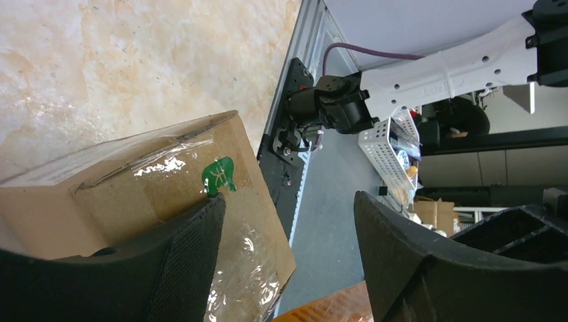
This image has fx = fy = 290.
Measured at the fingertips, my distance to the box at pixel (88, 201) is 9 cm.
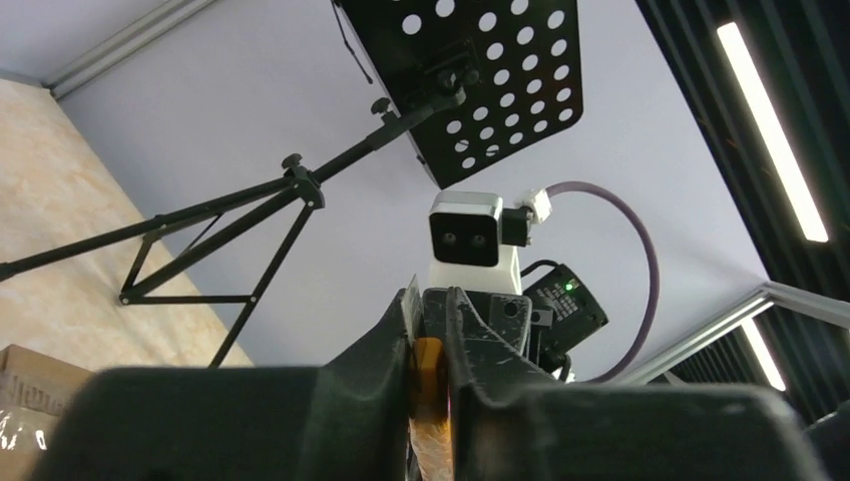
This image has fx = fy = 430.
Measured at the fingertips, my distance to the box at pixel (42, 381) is 30 cm.
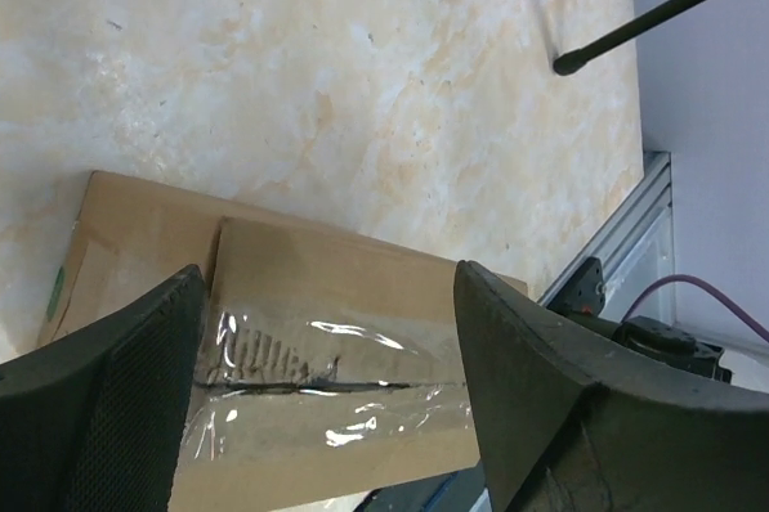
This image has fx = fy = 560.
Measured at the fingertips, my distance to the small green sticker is 15 cm.
